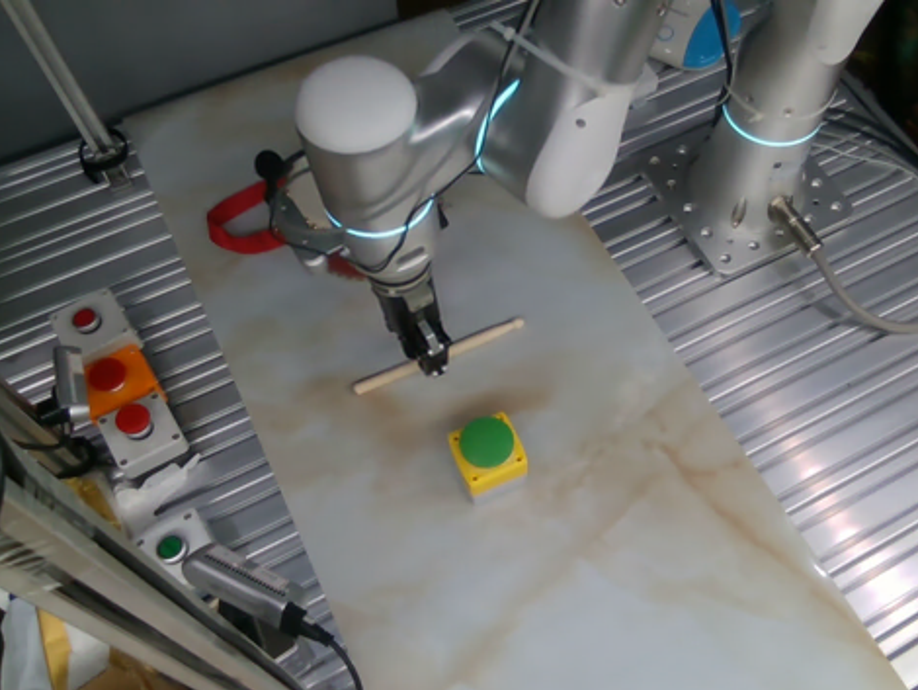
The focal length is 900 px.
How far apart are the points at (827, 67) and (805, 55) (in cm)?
3.7
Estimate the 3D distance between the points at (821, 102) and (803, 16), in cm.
14.8
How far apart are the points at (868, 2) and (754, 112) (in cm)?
17.7
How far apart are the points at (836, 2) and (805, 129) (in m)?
0.211
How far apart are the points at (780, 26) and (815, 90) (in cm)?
9.5
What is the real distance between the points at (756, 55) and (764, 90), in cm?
4.1
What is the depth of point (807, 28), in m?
0.921
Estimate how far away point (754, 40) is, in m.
0.994
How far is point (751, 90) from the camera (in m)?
1.030
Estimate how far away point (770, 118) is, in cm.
104.5
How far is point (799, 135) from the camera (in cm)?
107.6
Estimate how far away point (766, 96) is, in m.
1.022
